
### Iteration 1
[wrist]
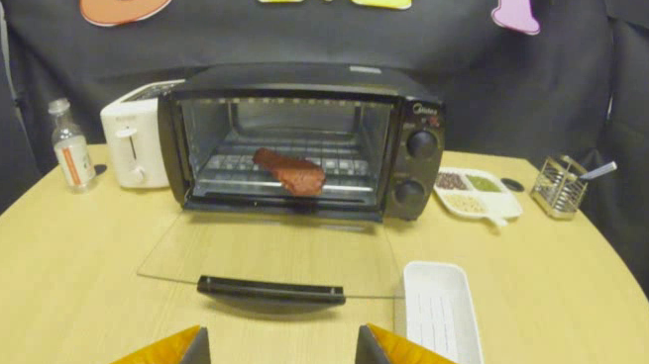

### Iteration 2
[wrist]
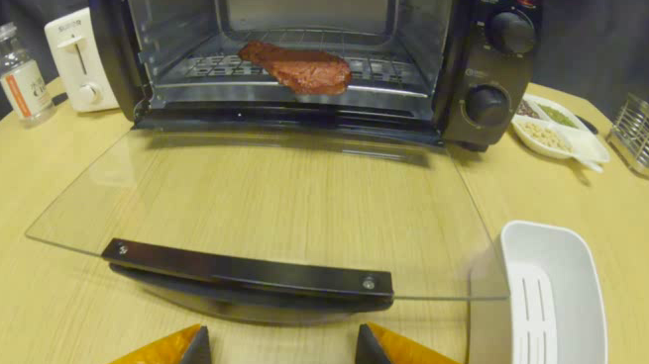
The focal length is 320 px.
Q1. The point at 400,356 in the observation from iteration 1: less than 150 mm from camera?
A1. Yes.

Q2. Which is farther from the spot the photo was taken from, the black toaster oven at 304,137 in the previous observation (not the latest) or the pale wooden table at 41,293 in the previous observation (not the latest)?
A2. The black toaster oven, I'd say.

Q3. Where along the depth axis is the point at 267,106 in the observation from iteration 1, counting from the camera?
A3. 580 mm from the camera.

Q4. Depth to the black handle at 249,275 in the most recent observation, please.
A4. Somewhere near 121 mm.

